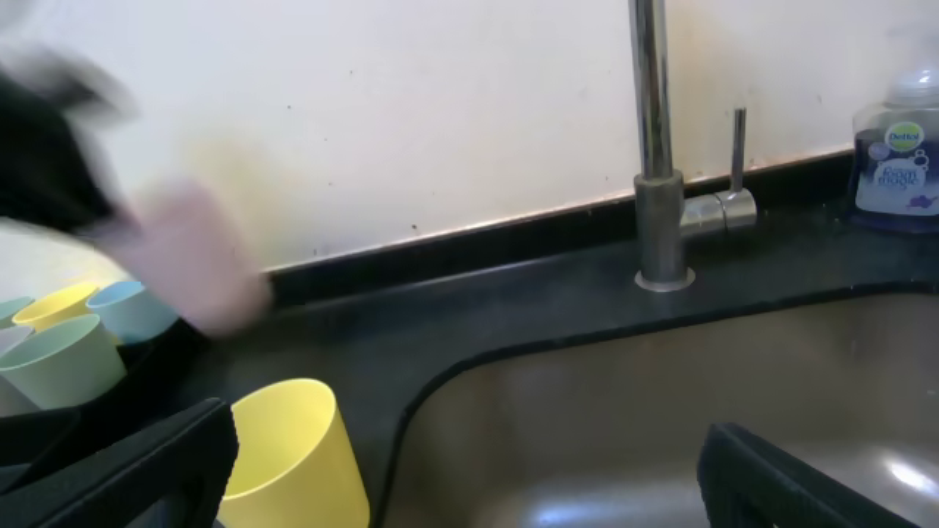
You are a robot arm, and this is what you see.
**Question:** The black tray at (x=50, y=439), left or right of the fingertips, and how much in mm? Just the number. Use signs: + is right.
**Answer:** -337

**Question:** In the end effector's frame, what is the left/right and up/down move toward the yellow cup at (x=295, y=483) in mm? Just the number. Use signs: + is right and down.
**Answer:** -78, 107

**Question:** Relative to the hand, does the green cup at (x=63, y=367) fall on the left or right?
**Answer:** left

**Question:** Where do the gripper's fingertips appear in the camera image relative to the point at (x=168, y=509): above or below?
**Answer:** above

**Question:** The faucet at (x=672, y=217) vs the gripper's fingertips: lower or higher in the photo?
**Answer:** higher

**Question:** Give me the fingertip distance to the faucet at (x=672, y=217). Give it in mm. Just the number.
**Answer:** 330

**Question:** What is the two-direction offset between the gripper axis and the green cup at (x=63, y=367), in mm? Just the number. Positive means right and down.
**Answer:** -329, 175

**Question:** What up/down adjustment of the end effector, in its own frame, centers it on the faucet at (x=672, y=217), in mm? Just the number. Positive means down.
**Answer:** 67

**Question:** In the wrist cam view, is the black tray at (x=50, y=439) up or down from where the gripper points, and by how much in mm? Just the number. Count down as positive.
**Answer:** 225

